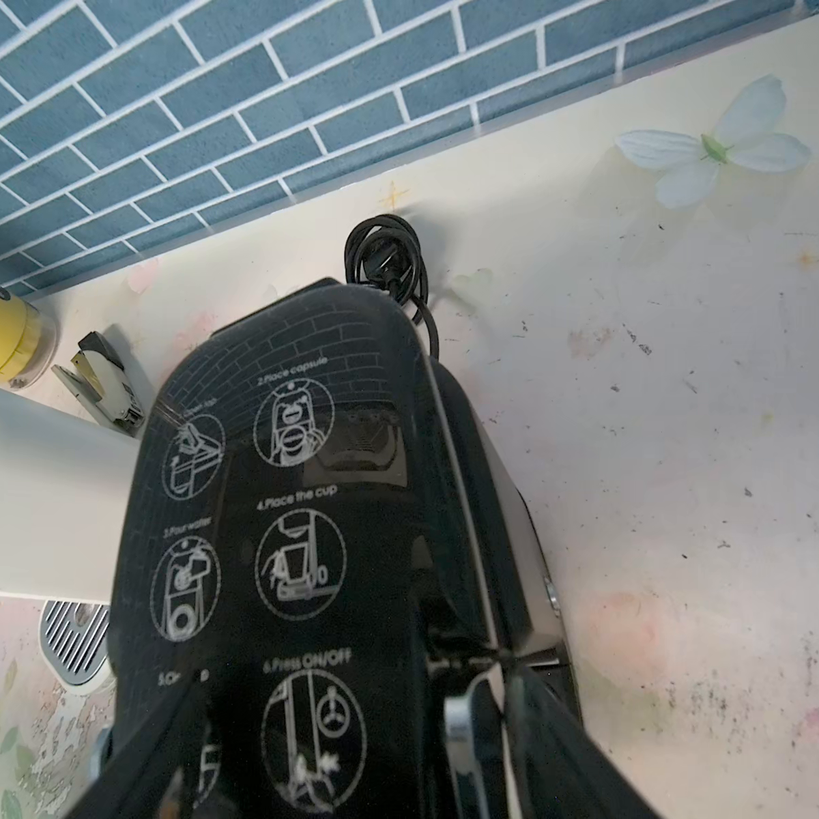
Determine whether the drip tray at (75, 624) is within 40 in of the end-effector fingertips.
Yes
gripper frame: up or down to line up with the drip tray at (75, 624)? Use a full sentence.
For pointing at the drip tray at (75, 624), the required vertical shift in the gripper's own frame is down.
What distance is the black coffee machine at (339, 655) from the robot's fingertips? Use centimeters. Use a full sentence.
Distance from the claw tips to the black coffee machine at (339, 655) is estimated at 1.3 cm.
